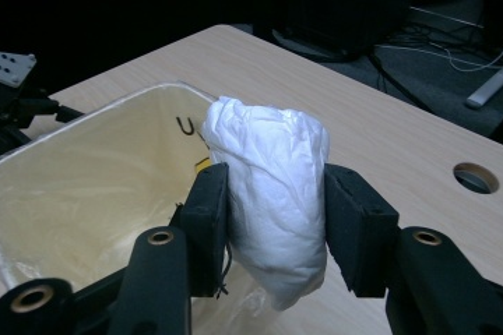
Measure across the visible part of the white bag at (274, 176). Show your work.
Actual span ≈ 6.4 cm
Edges: (257, 106), (305, 294)
Apparent span = √((305 - 257)² + (294 - 106)²) = 194 px
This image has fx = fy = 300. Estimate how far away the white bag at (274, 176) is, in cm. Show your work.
Distance = focal length · actual span / apparent span = 300 · 6.4 / 194 = 9.9 cm
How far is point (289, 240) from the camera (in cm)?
9.1
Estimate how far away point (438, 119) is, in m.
0.433
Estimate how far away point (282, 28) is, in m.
1.949
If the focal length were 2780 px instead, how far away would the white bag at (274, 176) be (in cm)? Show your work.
Distance = focal length · actual span / apparent span = 2780 · 6.4 / 194 = 91.7 cm
